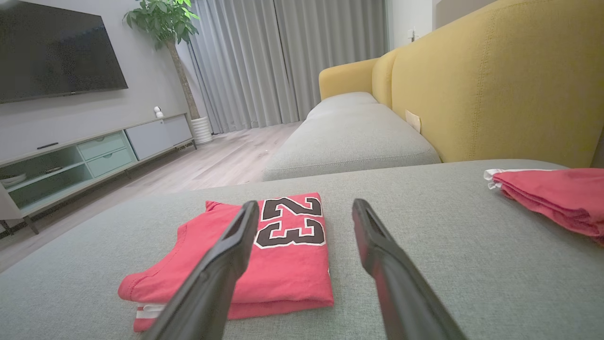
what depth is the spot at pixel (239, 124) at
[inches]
It's 161.0in away.
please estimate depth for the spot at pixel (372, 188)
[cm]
Approximately 39.1cm.
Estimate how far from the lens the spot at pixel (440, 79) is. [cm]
It's roughly 66.4cm from the lens.
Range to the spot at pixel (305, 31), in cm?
The depth is 332.3cm.
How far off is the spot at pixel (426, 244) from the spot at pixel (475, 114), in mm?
Approximately 452mm.
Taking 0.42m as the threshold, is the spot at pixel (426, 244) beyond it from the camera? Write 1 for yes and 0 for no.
0
